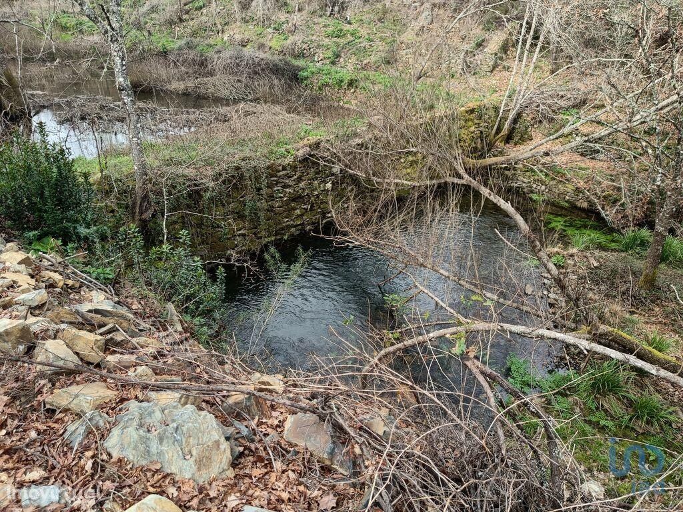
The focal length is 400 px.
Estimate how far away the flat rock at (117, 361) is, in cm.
318.2
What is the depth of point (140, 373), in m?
3.111
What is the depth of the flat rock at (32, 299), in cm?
347.5
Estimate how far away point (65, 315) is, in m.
3.543
